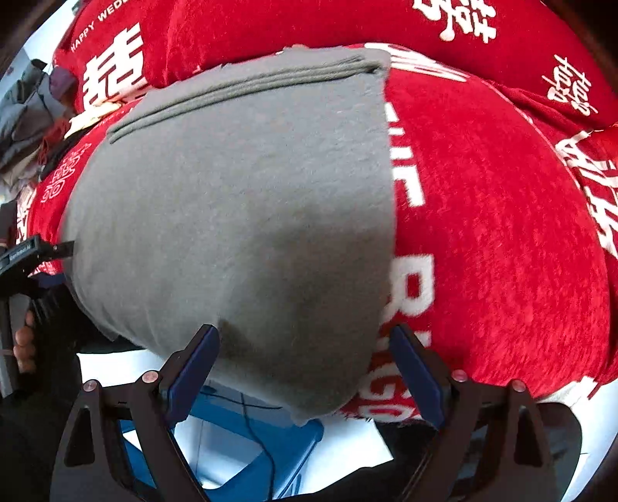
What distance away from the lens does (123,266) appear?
0.14m

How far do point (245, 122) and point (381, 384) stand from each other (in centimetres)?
20.0

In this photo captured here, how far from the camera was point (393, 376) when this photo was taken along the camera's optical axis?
110 mm

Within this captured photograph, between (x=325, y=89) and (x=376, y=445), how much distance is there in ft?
2.25

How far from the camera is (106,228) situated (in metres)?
0.14

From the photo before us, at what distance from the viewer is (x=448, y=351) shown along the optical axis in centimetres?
9.8

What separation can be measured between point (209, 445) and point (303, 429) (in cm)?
20.3

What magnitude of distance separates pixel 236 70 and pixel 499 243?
367 millimetres

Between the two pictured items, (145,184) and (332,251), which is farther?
(145,184)

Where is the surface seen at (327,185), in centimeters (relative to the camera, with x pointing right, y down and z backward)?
(1.3, -4.0, -12.0)

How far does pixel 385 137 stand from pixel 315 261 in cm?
8.9

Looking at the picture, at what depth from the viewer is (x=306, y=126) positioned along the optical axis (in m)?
0.14

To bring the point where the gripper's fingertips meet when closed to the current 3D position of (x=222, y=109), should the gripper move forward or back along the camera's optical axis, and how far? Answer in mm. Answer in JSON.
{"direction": "forward", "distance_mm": 43}

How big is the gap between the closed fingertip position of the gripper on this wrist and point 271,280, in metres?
0.04

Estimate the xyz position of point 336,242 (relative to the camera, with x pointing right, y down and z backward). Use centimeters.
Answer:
(1.5, -1.0, -11.2)

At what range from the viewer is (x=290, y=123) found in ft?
0.47

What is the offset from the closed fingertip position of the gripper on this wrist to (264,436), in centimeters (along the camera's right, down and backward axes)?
(-7.2, 27.7, -20.9)

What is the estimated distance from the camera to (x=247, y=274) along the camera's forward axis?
0.12 meters

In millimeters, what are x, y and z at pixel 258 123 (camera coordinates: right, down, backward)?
(-33, -102, -151)

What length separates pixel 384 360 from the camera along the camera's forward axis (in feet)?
0.36

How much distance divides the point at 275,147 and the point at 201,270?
8.7 centimetres

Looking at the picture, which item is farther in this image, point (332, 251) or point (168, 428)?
point (332, 251)

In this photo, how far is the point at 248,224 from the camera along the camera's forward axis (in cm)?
12.3

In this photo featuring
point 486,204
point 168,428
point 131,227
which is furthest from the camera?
point 131,227

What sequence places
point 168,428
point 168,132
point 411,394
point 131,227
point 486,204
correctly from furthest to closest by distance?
1. point 168,132
2. point 131,227
3. point 486,204
4. point 411,394
5. point 168,428

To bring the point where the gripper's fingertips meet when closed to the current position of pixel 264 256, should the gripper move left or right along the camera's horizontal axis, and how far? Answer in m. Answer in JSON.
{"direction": "left", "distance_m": 0.021}
